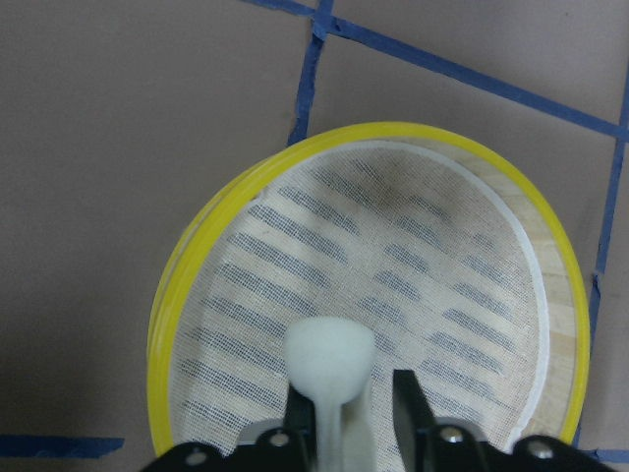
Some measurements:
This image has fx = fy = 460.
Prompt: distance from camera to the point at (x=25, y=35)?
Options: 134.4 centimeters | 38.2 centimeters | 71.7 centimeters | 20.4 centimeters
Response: 20.4 centimeters

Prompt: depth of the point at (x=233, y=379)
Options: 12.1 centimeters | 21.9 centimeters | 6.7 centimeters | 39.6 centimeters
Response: 21.9 centimeters

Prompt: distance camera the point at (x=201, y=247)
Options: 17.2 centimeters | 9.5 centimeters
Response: 17.2 centimeters

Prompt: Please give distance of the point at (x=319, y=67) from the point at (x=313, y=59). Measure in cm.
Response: 0.6 centimeters

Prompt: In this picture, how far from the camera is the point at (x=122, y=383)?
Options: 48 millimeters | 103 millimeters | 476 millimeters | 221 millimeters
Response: 221 millimeters

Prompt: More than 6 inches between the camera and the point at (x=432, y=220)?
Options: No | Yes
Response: Yes

